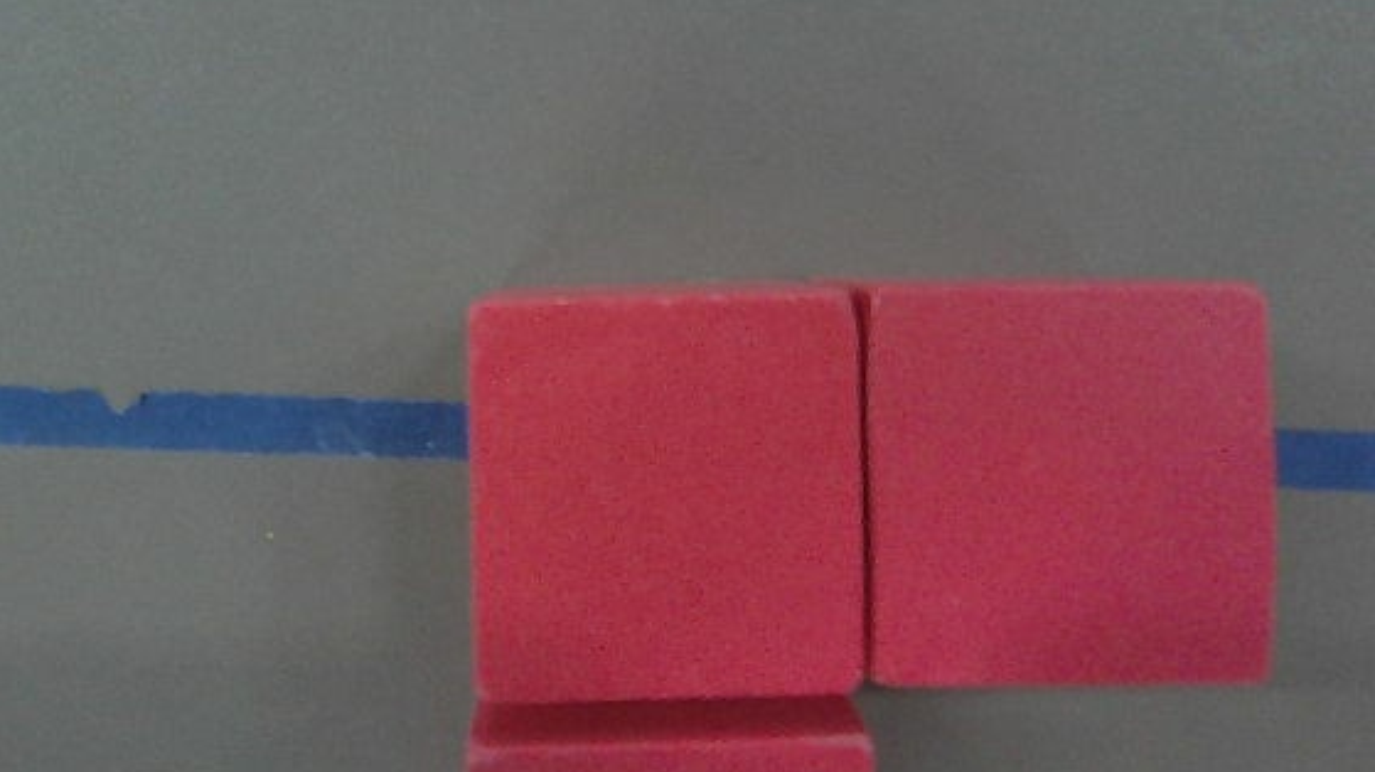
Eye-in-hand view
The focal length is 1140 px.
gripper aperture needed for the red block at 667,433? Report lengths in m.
0.049m
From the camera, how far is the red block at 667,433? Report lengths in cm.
14.5cm
